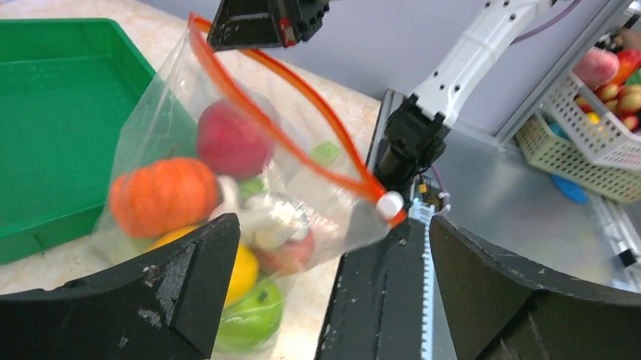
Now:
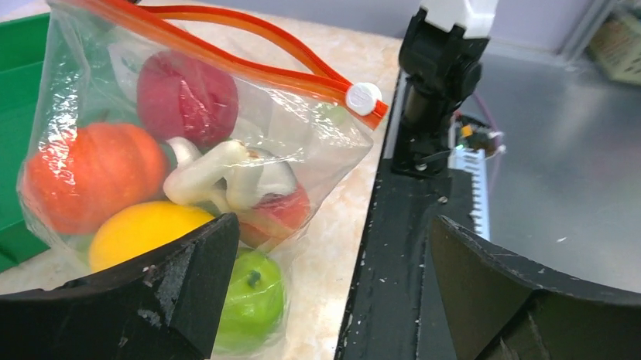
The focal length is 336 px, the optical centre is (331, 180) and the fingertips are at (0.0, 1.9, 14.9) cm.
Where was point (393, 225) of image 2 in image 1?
[364, 257]
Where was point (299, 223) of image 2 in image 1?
[305, 260]
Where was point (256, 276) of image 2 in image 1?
[264, 295]
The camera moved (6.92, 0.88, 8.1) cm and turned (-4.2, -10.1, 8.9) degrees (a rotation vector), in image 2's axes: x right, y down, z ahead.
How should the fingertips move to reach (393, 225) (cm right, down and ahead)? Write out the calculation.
Same point in image 1: (364, 257)
Lens distortion: small
Corrected for the turn = (364, 257) rotated by (4.2, 10.1, -8.9) degrees = (434, 223)
Parallax in x = 434 − 393 = 41 px
Pixels from centre = 434 − 331 = 103 px
Depth = (focal length × move right − pixels from centre × move ahead) ÷ parallax = (336 × 6.92 − 103 × 8.1) ÷ 41 = (2325.12 − 834.3) ÷ 41 = 1490.82 ÷ 41 = 36.4 cm
Right of the camera = (x − centre x) × depth ÷ focal length = (393 − 331) × 36.4 ÷ 336 = 6.7 cm
Down from the camera = (y − centre y) × depth ÷ focal length = (225 − 180) × 36.4 ÷ 336 = 4.9 cm
From the fingertips = (right, down, depth) − fingertips = (6.7, 4.9, 36.4) − (0.0, 1.9, 14.9) = (6.7, 3.0, 21.5) cm
If I closed now, would that point be between the fingertips? no
